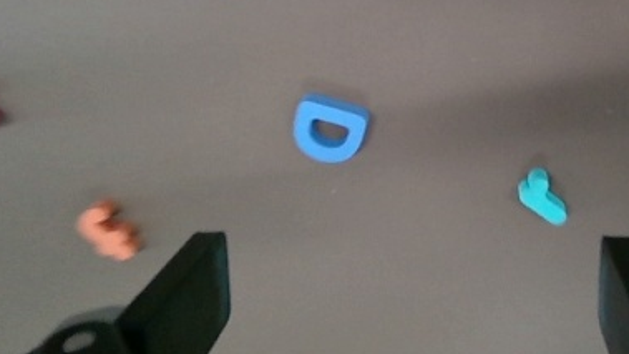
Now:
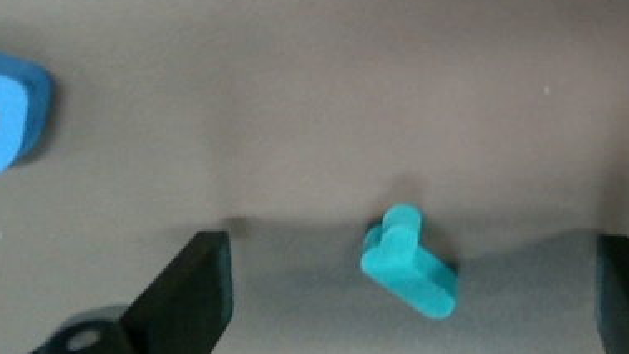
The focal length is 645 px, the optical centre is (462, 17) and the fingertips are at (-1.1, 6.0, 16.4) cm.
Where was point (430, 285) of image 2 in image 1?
[554, 207]
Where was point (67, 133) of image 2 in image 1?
[378, 137]
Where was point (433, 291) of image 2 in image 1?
[556, 210]
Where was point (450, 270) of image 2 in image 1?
[564, 199]
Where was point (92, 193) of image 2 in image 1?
[386, 167]
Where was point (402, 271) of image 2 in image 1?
[540, 201]
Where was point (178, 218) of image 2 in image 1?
[429, 177]
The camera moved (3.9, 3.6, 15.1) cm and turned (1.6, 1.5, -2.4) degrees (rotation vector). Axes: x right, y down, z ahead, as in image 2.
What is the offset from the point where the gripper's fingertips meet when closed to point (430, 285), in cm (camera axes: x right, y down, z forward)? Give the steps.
Same point in image 1: (554, 207)
Lens distortion: small
With the camera's turn undone = (554, 207) rotated by (-1.6, -1.5, 2.4) degrees = (529, 229)
Parallax in x = 529 - 430 = 99 px
Pixels from centre = 529 - 462 = 67 px
Depth = (focal length × move right - pixels from centre × move ahead) / parallax = (645 × 3.9 - 67 × 15.1) / 99 = (2515.5 - 1011.7) / 99 = 1503.8 / 99 = 15.2 cm
Right of the camera = (x - centre x) × depth / focal length = (430 - 462) × 15.2 / 645 = -0.8 cm
Down from the camera = (y - centre y) × depth / focal length = (285 - 17) × 15.2 / 645 = 6.3 cm
Offset = (right, down, depth) - fingertips = (-0.8, 6.3, 15.2) - (-1.1, 6.0, 16.4) = (0.3, 0.3, -1.2) cm
Between the fingers? yes
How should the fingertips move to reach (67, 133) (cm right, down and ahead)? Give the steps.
Same point in image 1: (378, 137)
Lens distortion: small
With the camera's turn undone = (378, 137) rotated by (-1.6, -1.5, 2.4) degrees = (355, 152)
Parallax in x = 355 - 67 = 288 px
Pixels from centre = 355 - 462 = -107 px
Depth = (focal length × move right - pixels from centre × move ahead) / parallax = (645 × 3.9 - (-107) × 15.1) / 288 = (2515.5 - (-1615.7)) / 288 = 4131.2 / 288 = 14.3 cm
Right of the camera = (x - centre x) × depth / focal length = (67 - 462) × 14.3 / 645 = -8.8 cm
Down from the camera = (y - centre y) × depth / focal length = (133 - 17) × 14.3 / 645 = 2.6 cm
Offset = (right, down, depth) - fingertips = (-8.8, 2.6, 14.3) - (-1.1, 6.0, 16.4) = (-7.7, -3.4, -2.1) cm
Between the fingers? no
